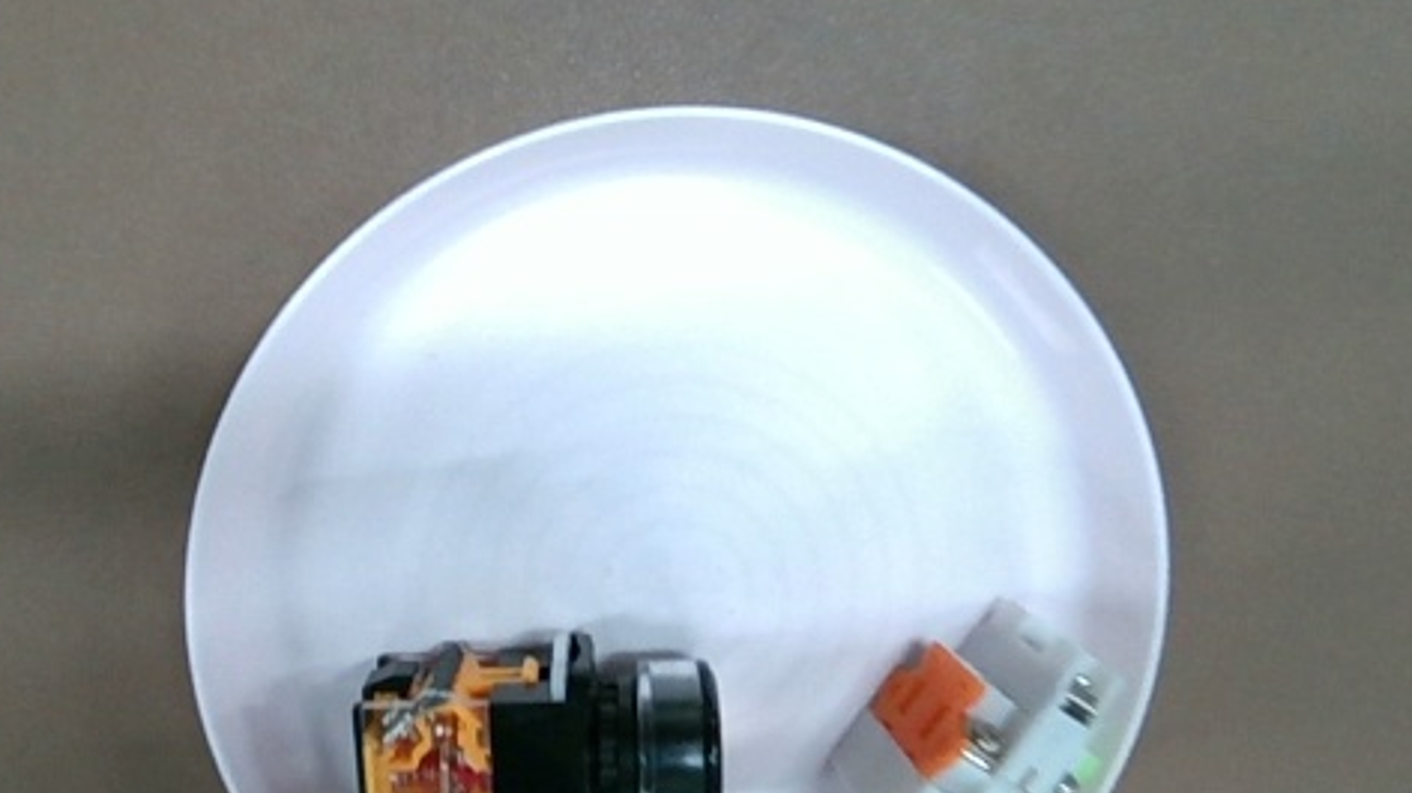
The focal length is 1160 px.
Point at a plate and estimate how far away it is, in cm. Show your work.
Pixel: (665, 399)
Endpoints: (186, 583), (1168, 583)
Apparent size = 1168 - 186 = 982 px
Actual size ≈ 18.4 cm
Depth = focal length × actual size / apparent size = 1160 × 18.4 / 982 = 21.7 cm
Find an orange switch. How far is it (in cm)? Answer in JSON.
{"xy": [533, 752], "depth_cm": 20.8}
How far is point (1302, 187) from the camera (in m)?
0.22
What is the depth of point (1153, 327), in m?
0.23
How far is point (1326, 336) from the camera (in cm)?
23.1
